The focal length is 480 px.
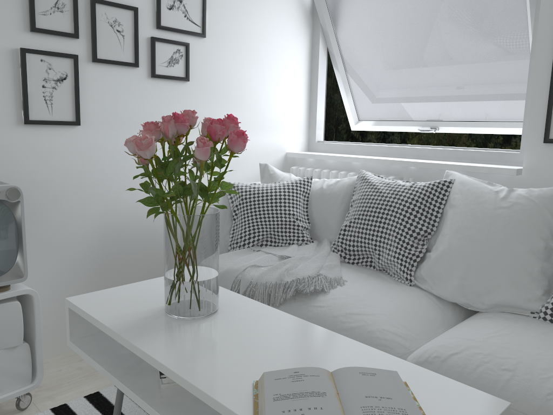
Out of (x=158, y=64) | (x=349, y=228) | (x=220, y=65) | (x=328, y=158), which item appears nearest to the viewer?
(x=349, y=228)

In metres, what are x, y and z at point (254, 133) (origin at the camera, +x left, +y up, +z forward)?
(0.13, 0.45, 2.91)

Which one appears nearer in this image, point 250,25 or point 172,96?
point 172,96

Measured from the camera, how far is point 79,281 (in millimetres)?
2259

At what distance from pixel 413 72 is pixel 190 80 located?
1343 millimetres

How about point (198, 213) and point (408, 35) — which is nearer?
point (198, 213)

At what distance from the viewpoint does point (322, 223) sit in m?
2.43

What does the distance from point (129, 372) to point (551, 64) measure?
205 centimetres

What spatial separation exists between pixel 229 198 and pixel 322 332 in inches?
49.3

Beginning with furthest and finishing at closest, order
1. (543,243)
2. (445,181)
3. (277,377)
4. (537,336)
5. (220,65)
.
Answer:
1. (220,65)
2. (445,181)
3. (543,243)
4. (537,336)
5. (277,377)

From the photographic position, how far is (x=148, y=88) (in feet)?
7.80

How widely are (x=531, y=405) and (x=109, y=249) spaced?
6.13 feet

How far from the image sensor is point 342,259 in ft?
7.34

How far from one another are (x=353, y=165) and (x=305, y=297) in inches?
47.6

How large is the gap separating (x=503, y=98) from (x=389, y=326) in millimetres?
1676

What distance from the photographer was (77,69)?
82.8 inches

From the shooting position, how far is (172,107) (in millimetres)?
2481

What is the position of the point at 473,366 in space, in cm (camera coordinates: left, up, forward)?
(-56, -45, 136)

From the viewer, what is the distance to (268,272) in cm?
197

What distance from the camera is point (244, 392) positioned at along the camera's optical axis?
39.8 inches

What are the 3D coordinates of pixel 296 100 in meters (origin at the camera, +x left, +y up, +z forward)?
(-0.13, 0.70, 3.12)

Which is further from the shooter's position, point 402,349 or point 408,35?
point 408,35

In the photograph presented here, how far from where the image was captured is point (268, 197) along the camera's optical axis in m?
2.38
